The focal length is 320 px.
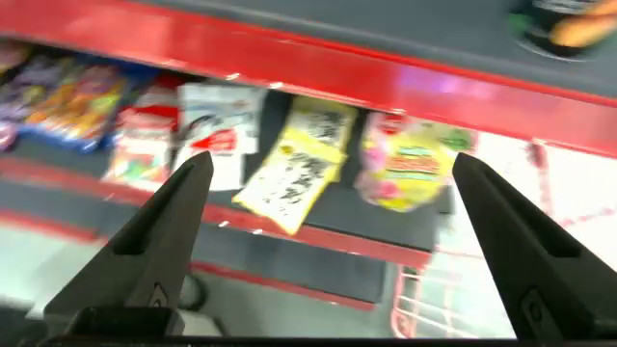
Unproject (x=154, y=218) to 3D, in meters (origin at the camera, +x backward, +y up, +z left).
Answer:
(-0.089, -0.013, 0.042)

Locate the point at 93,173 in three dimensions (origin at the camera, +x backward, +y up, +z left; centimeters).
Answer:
(-61.6, 0.0, 40.8)

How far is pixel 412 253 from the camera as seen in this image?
0.600 m

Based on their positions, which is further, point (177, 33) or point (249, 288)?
point (249, 288)

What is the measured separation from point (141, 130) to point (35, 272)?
31.41 inches

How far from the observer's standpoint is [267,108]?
0.711m

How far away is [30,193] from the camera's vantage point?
1005 mm

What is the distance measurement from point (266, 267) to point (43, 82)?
72.3 cm

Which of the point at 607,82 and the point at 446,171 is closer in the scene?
the point at 607,82

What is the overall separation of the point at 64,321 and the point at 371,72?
8.06 inches

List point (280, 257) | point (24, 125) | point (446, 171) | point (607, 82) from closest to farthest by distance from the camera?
point (607, 82), point (446, 171), point (24, 125), point (280, 257)

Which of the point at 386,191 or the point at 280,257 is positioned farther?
the point at 280,257

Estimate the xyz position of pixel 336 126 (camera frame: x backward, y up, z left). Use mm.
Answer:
(-662, 97, -69)

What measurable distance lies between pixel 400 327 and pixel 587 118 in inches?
35.18

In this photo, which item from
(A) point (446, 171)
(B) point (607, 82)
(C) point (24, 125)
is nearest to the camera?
(B) point (607, 82)

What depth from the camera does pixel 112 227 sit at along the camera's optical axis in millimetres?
978

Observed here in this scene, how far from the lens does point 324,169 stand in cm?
62.8

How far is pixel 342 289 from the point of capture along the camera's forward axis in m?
0.960

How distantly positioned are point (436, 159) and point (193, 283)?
0.859 m

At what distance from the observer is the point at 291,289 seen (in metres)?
0.983

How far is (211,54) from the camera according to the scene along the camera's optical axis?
0.227m

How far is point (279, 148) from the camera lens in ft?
2.107

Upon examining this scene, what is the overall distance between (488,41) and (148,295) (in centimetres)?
24.2
